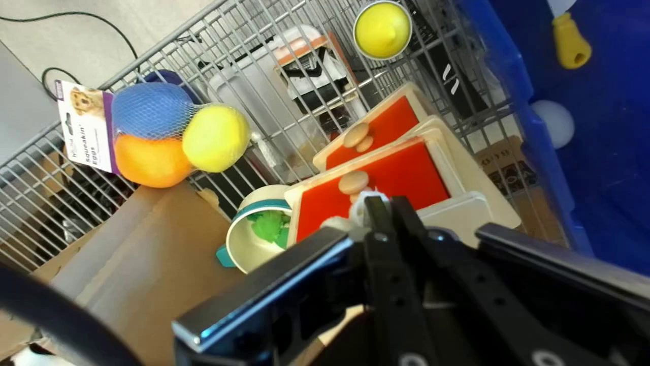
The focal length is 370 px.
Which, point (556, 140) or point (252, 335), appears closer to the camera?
point (252, 335)

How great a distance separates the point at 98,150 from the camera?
0.441m

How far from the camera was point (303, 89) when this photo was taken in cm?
77.2

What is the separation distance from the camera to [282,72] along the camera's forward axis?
737 millimetres

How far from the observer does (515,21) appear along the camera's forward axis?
1.154 feet

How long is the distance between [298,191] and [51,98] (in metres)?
1.195

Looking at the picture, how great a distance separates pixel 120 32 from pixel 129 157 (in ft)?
2.831

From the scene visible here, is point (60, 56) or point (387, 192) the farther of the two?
point (60, 56)

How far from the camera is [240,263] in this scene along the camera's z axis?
472 millimetres

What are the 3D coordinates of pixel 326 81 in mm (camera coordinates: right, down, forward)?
(6, -205, 751)

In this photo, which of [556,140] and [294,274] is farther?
[556,140]

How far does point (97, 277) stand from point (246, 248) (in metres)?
0.167

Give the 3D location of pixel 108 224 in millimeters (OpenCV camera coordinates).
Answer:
(-231, 45, 400)

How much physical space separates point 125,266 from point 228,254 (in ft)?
0.378

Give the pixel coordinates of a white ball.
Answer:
(553, 123)

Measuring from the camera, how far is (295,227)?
30.0 cm

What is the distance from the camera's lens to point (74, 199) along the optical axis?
61.9cm

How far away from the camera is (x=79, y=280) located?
364 mm
